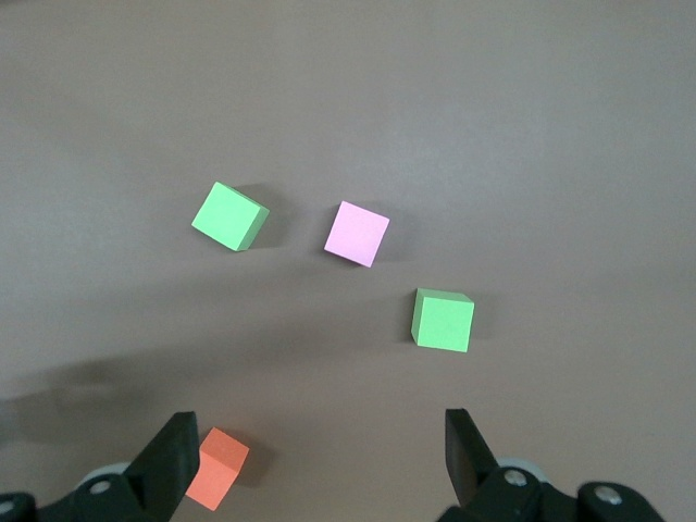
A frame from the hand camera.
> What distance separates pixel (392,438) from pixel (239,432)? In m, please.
Straight-line distance, pixel (392,438) to pixel (239,432): 0.209 m.
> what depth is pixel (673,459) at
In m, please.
From where the picture was taken, pixel (673,459) is about 0.568 m away.
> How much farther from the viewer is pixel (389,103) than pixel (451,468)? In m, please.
The depth offset of pixel (389,103) relative to pixel (451,468) is 0.388 m.
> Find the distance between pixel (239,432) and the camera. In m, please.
The distance between the lens and pixel (239,432) is 0.577 m.
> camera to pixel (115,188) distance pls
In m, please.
Looking through the camera, pixel (115,188) is about 0.545 m away.
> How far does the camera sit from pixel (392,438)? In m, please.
From where the picture was taken, pixel (392,438) is about 0.574 m away.
